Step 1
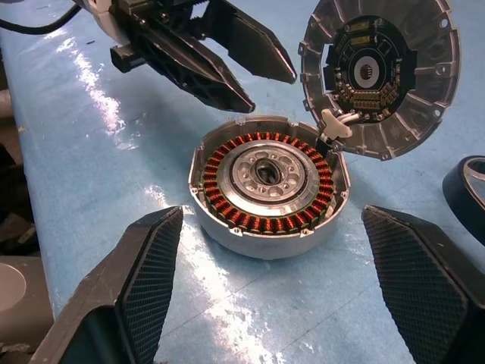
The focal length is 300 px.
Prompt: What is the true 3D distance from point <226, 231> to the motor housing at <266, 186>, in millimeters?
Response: 35

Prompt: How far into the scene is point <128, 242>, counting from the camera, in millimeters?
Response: 74

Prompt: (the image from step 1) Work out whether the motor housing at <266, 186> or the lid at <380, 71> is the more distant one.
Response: motor housing

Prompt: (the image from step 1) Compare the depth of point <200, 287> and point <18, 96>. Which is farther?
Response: point <18, 96>

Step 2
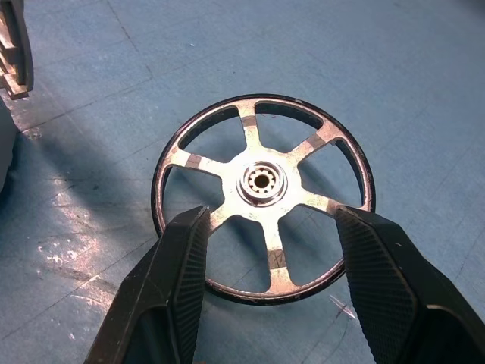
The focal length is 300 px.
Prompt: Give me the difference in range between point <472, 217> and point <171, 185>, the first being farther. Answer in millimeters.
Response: 36

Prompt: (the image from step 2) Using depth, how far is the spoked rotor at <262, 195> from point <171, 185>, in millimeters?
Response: 46

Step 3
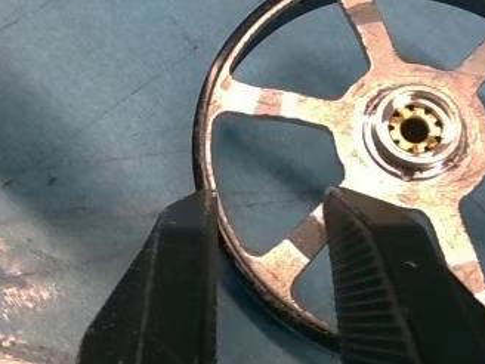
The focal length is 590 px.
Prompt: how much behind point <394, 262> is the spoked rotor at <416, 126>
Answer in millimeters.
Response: 39

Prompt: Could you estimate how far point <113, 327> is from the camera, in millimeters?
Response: 69

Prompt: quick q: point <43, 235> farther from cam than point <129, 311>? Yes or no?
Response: yes

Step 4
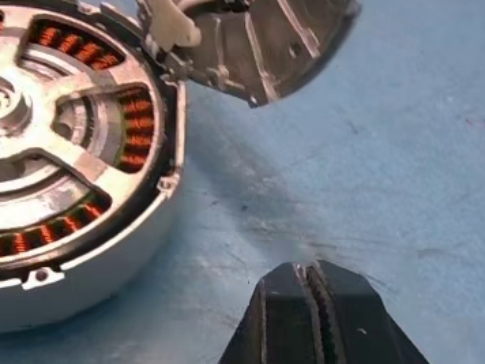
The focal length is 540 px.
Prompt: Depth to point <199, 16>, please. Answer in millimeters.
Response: 128

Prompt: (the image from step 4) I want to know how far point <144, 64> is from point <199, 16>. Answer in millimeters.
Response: 23

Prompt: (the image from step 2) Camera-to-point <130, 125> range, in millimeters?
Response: 144

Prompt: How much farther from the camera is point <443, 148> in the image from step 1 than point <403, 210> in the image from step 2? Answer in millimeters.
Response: 66

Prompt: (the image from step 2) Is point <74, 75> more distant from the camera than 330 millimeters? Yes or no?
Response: no

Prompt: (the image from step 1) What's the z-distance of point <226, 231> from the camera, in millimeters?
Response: 153

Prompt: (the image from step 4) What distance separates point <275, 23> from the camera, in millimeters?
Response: 109

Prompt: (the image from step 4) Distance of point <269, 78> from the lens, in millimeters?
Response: 114

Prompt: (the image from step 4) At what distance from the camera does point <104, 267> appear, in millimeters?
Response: 120

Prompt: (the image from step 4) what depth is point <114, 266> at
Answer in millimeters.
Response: 122

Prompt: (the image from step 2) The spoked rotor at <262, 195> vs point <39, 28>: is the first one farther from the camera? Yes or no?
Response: no

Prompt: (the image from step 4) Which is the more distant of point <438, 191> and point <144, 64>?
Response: point <438, 191>

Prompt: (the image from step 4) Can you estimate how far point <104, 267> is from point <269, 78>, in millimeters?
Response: 55

